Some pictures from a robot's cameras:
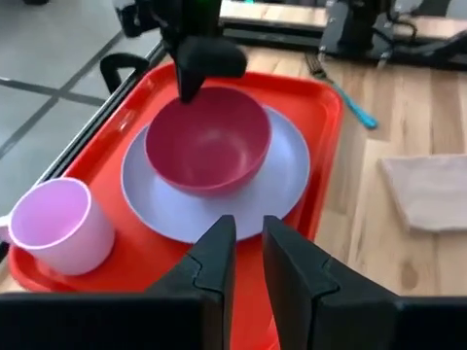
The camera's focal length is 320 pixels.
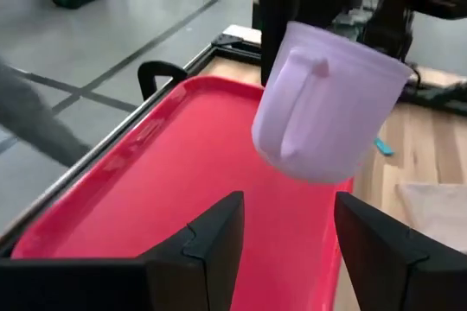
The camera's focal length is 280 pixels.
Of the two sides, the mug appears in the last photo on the right.
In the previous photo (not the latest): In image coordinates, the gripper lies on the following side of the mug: right.
